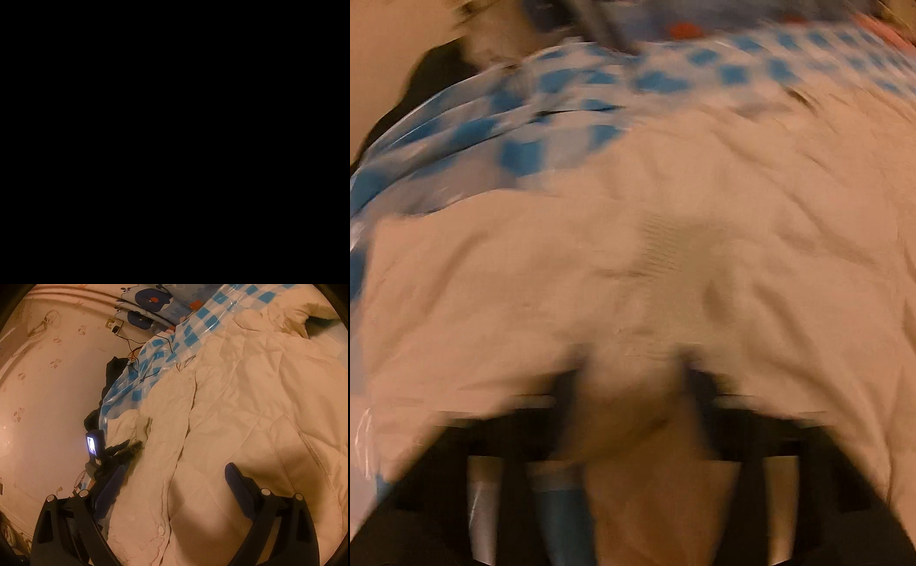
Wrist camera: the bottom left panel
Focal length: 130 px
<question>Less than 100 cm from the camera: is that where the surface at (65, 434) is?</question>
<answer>yes</answer>
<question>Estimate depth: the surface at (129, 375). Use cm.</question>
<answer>61.5</answer>
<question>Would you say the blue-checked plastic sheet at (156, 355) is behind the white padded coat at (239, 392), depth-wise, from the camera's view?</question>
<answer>yes</answer>
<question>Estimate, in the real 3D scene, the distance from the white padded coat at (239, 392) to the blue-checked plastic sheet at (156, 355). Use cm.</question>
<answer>56.1</answer>
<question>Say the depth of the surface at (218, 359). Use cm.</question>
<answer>25.5</answer>
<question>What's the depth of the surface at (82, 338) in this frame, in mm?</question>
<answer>842</answer>
